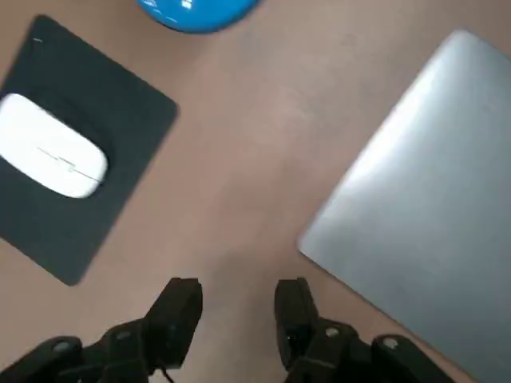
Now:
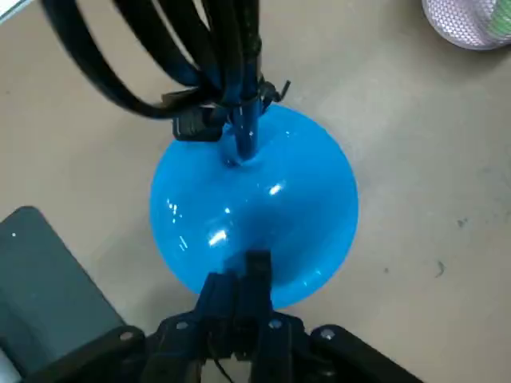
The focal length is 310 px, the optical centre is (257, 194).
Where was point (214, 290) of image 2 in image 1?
on the gripper
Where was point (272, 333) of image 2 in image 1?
on the gripper
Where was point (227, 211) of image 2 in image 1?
out of view
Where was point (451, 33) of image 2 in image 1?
out of view
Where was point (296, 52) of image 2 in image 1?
out of view
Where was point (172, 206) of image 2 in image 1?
out of view
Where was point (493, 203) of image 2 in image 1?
out of view
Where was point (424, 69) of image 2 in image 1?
out of view
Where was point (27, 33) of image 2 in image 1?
out of view
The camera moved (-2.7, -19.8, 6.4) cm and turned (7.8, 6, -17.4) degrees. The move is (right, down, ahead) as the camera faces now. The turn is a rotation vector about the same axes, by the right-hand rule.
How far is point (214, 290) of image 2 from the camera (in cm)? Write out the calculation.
Match in image 1: it moves with the camera, so can't triangulate
Depth ≈ 12.4 cm
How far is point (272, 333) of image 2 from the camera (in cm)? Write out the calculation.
Match in image 1: it moves with the camera, so can't triangulate
Depth ≈ 9.3 cm
